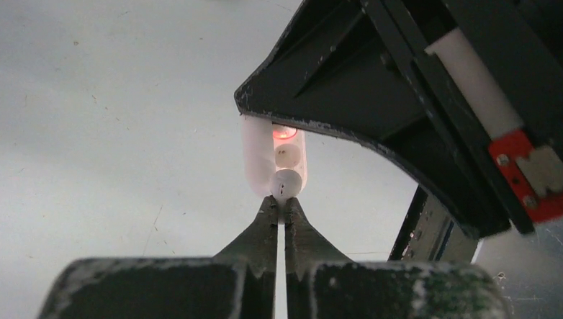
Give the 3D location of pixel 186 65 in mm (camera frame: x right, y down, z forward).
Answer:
(-108, -106, 353)

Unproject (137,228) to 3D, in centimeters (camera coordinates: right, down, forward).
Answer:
(-16.3, 7.8, 35.1)

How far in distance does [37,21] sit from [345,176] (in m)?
0.381

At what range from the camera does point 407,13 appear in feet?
0.299

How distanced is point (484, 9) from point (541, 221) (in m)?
0.049

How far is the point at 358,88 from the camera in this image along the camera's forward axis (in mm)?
114

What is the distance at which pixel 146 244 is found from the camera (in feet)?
1.163

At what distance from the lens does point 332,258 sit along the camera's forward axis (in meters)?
0.076

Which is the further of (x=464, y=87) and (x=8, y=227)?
(x=8, y=227)

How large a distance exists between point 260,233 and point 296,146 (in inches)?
3.60

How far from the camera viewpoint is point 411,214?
0.440 metres

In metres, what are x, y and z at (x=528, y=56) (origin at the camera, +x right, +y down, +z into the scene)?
(0.053, -0.022, 0.065)

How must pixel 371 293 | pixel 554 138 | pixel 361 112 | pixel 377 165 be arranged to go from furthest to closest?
1. pixel 377 165
2. pixel 361 112
3. pixel 554 138
4. pixel 371 293

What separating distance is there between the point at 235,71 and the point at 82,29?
0.162 m

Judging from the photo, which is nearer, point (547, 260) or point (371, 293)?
point (371, 293)

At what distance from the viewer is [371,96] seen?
0.111 m

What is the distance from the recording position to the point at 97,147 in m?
0.336

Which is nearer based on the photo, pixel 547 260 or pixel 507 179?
pixel 507 179

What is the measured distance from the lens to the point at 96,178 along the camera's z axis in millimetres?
338

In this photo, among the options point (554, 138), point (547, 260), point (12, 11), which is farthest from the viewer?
point (547, 260)

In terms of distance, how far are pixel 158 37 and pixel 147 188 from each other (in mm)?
168

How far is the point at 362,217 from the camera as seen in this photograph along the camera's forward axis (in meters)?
0.421

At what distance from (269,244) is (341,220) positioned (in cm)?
33.9
